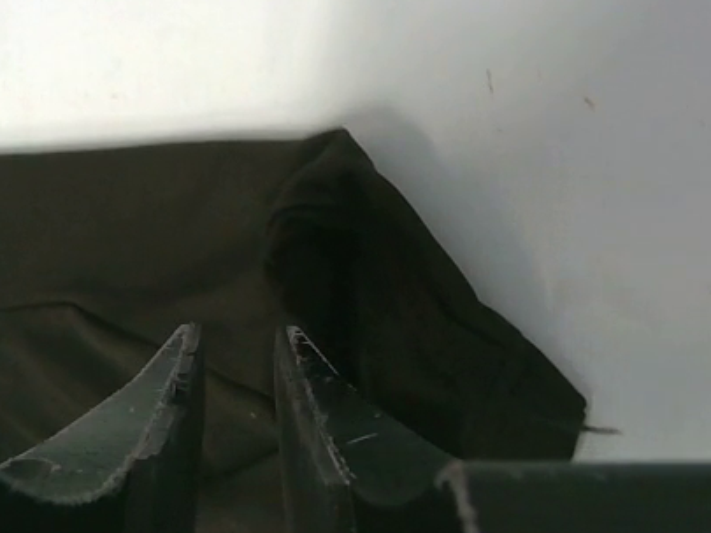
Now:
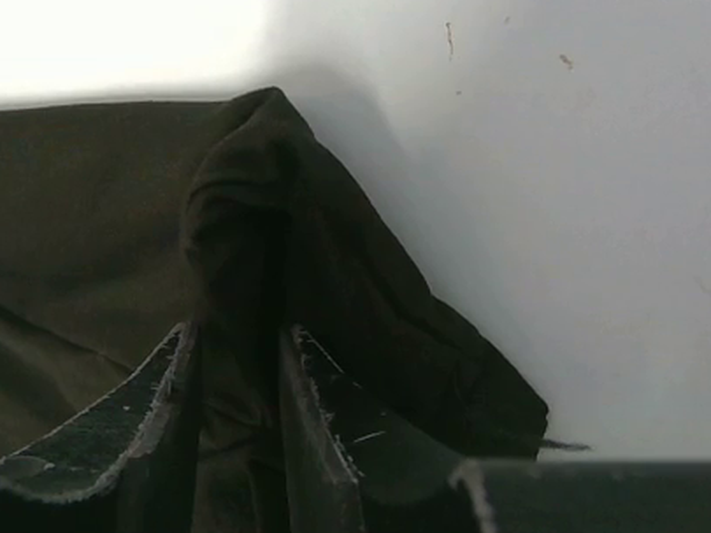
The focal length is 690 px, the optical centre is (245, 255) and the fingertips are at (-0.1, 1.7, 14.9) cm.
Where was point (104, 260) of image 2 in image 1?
[193, 274]
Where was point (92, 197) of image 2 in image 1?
[183, 220]
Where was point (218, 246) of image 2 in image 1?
[292, 262]
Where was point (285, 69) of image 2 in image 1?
[349, 110]
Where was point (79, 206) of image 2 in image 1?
[172, 228]
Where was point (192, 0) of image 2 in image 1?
[269, 54]
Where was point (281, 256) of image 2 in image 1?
[348, 267]
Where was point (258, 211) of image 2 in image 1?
[328, 231]
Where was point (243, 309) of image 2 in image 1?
[315, 312]
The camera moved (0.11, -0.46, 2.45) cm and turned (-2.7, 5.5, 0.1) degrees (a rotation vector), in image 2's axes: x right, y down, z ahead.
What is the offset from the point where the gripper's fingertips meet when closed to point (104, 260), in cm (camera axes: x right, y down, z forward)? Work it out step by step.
In image 1: (193, 274)
Lens distortion: small
Corrected for the turn = (193, 274) rotated by (2.7, -5.5, -0.1) degrees = (126, 242)
Shift in x = 126 - 104 = 22 px
Pixels from centre = 126 - 245 = -119 px
Depth = (focal length * move right - pixels from centre * move ahead) / shift = (690 * 0.11 - (-119) * 2.45) / 22 = (75.9 - (-291.55)) / 22 = 367.45 / 22 = 16.7 cm
Right of the camera = (x - centre x) * depth / focal length = (104 - 245) * 16.7 / 690 = -3.4 cm
Down from the camera = (y - centre y) * depth / focal length = (260 - 255) * 16.7 / 690 = 0.1 cm
From the fingertips = (right, down, depth) - fingertips = (-3.4, 0.1, 16.7) - (-0.1, 1.7, 14.9) = (-3.3, -1.6, 1.8) cm
If I closed now, would that point be between the fingertips? no
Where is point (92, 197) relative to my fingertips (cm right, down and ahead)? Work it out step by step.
In image 1: (183, 220)
Lens distortion: small
Corrected for the turn = (183, 220) rotated by (2.7, -5.5, -0.1) degrees = (115, 187)
Shift in x = 115 - 92 = 23 px
Pixels from centre = 115 - 245 = -130 px
Depth = (focal length * move right - pixels from centre * move ahead) / shift = (690 * 0.11 - (-130) * 2.45) / 23 = (75.9 - (-318.5)) / 23 = 394.4 / 23 = 17.1 cm
Right of the camera = (x - centre x) * depth / focal length = (92 - 245) * 17.1 / 690 = -3.8 cm
Down from the camera = (y - centre y) * depth / focal length = (197 - 255) * 17.1 / 690 = -1.4 cm
From the fingertips = (right, down, depth) - fingertips = (-3.8, -1.4, 17.1) - (-0.1, 1.7, 14.9) = (-3.7, -3.1, 2.2) cm
If I closed now, would that point be between the fingertips? no
